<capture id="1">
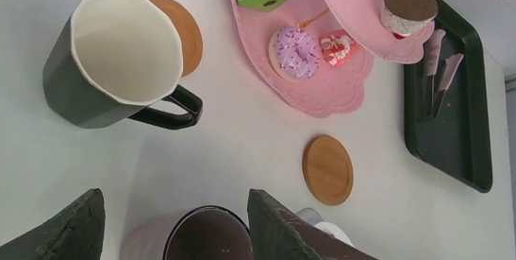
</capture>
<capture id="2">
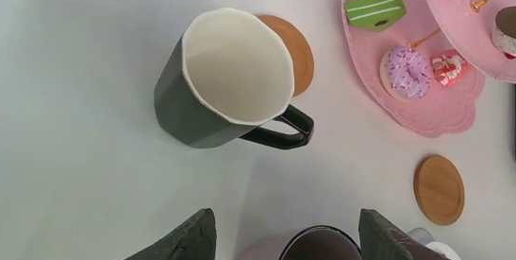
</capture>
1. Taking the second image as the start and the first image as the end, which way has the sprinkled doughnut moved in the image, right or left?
left
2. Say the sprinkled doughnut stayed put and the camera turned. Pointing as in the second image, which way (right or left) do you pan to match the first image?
right
